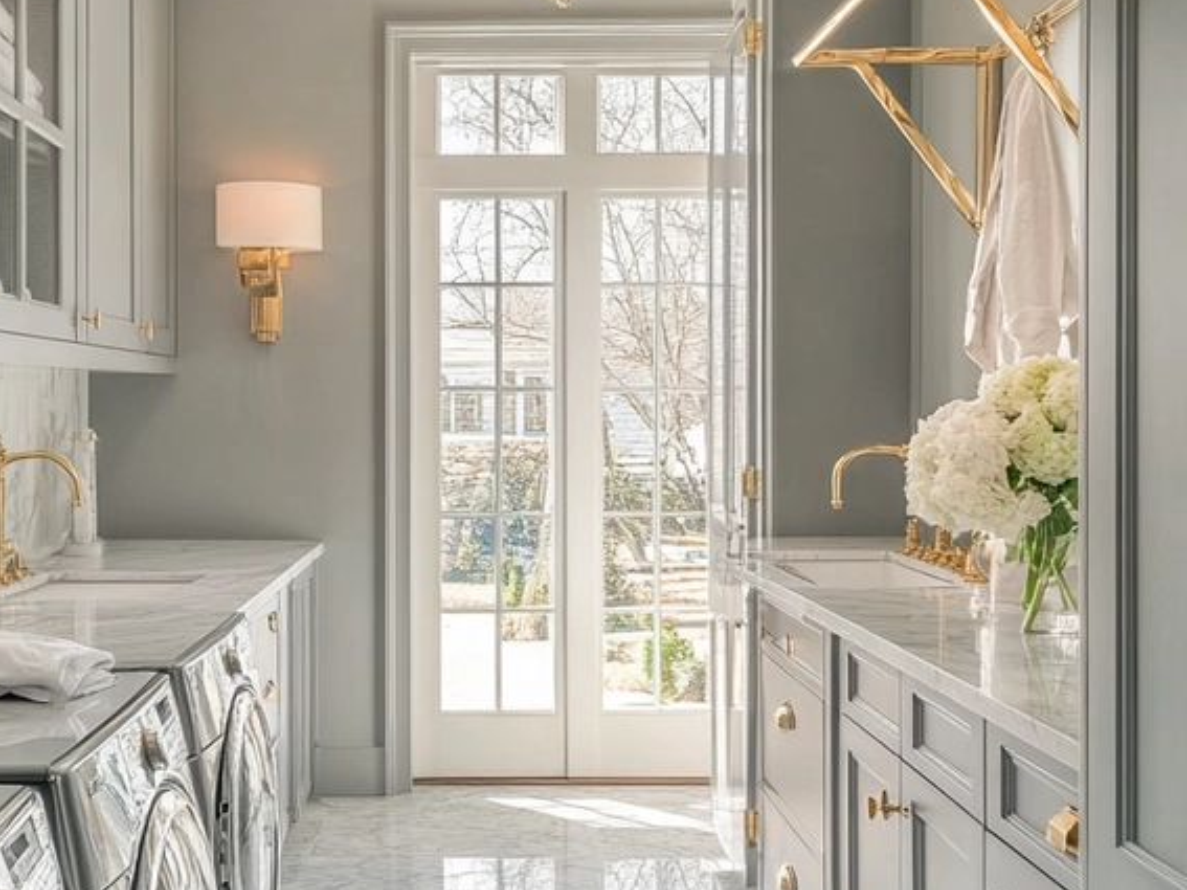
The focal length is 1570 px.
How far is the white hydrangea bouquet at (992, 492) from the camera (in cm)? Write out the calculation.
Edge pixels: (1024, 359), (1024, 632)
Physical size ≈ 36.0 cm
Apparent size = 632 − 359 = 273 px
Depth = focal length × physical size / apparent size = 1570 × 36.0 / 273 = 207.0 cm
